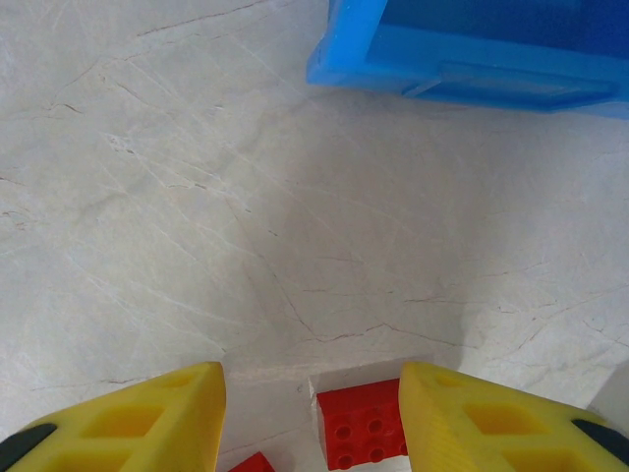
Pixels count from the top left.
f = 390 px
Q1. Need depth of pixel (x=216, y=262) from the camera.
A1. Roughly 7.1 inches.

Q2. distance pixel (x=348, y=318) and pixel (x=355, y=144)
A2. Around 3.4 inches.

Q3. Depth estimate for pixel (x=163, y=88), please.
A3. Depth: 6.4 inches.

Q4. How far from the camera would you say pixel (x=602, y=295) is?
A4. I'd say 8.9 inches.

Q5. Give me the range from the camera to pixel (x=348, y=318).
A5. I'd estimate 7.8 inches.

